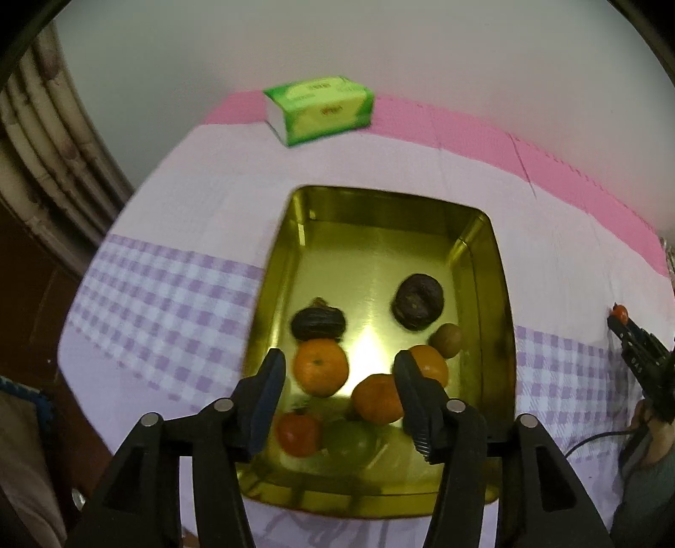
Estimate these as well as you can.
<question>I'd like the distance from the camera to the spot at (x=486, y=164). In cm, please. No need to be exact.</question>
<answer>32 centimetres</answer>
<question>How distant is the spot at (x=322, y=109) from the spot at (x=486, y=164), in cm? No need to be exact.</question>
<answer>25 centimetres</answer>
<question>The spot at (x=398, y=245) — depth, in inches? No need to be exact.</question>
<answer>9 inches</answer>
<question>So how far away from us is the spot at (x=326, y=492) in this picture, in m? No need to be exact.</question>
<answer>0.14 metres</answer>
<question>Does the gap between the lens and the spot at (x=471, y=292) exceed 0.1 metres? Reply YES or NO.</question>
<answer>YES</answer>
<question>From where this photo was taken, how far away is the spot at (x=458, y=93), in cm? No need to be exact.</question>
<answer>35 centimetres</answer>
